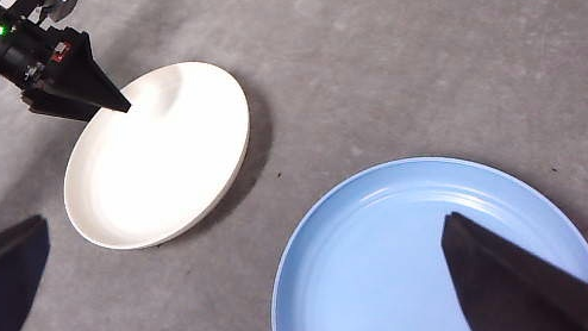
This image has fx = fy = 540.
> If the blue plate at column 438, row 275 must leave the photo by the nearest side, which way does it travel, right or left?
Right.
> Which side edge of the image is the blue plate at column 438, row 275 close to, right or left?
Right.
